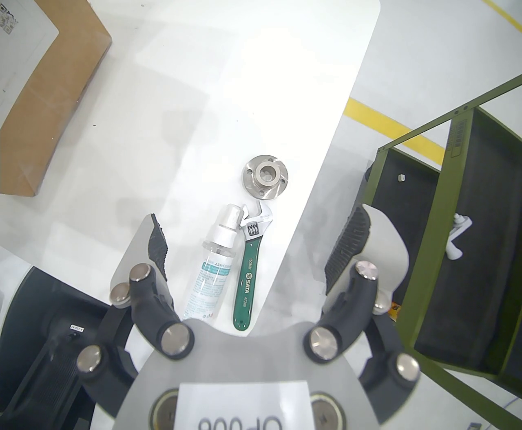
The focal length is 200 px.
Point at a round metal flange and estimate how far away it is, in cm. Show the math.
Position in the image: (266, 175)
Edges: (242, 177), (288, 177)
Size in pixels = 288 − 242 = 46 px
Physical size ≈ 5.7 cm
Depth = focal length × physical size / size in pixels = 200 × 5.7 / 46 = 24.8 cm
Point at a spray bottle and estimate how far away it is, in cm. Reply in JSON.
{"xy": [216, 265], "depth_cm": 20.5}
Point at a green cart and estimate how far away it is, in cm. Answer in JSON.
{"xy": [436, 242], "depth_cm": 43.2}
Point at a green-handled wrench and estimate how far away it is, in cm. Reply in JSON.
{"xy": [248, 269], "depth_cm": 23.4}
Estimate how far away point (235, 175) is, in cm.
24.9
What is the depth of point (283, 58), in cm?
26.6
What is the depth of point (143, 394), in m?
0.050
